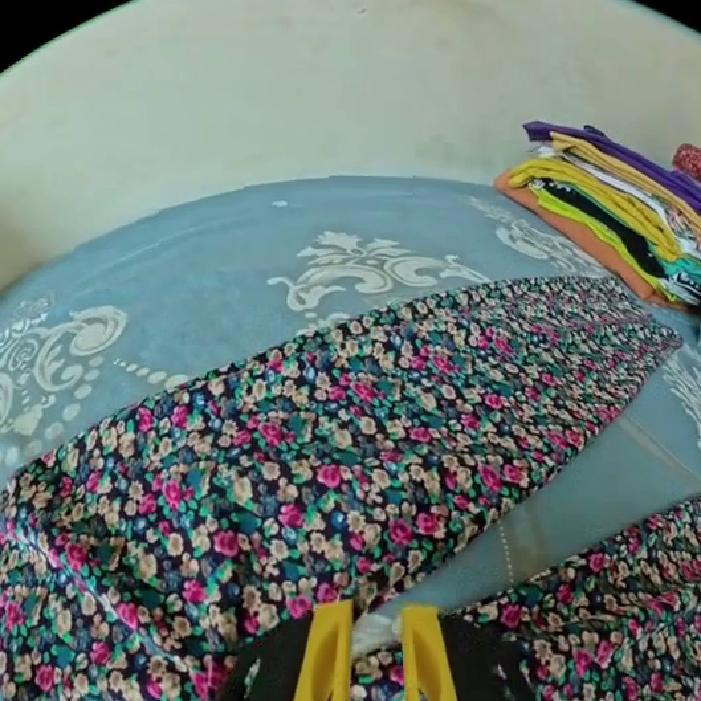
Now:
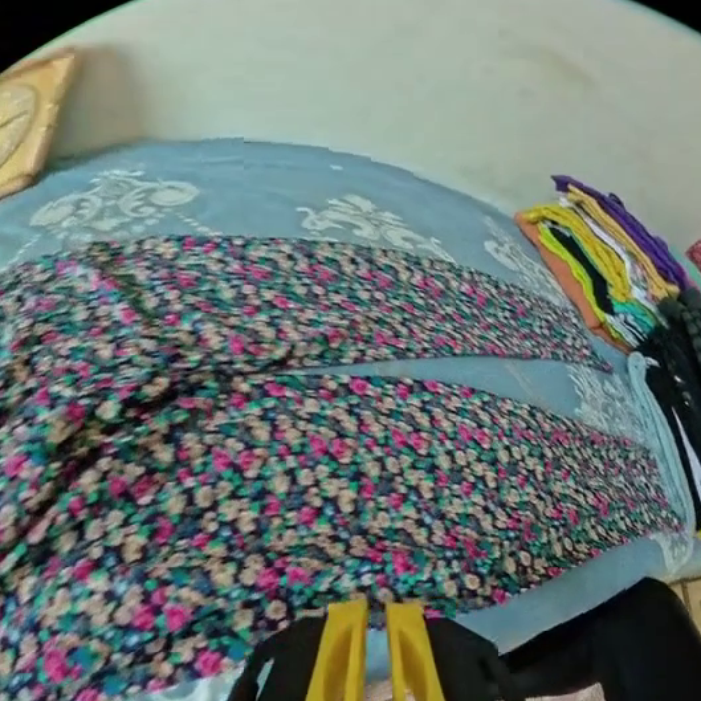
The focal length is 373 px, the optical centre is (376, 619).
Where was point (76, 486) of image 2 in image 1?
out of view
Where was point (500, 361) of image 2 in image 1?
[613, 422]
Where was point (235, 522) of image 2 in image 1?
out of view
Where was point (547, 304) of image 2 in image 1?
[593, 285]
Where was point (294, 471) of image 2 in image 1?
out of view
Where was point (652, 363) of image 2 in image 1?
out of view
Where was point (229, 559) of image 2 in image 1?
out of view
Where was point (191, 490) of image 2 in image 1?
out of view
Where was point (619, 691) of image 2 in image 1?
out of view
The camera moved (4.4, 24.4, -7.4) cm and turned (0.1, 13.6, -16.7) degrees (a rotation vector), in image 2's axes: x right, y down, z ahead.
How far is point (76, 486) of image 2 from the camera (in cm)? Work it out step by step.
Same point in image 1: out of view, so can't triangulate
Depth by eye ≈ 22.0 cm
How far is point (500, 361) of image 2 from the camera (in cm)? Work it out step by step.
Same point in image 1: (613, 422)
Lens distortion: too large to triangulate
Depth by eye ≈ 46.7 cm
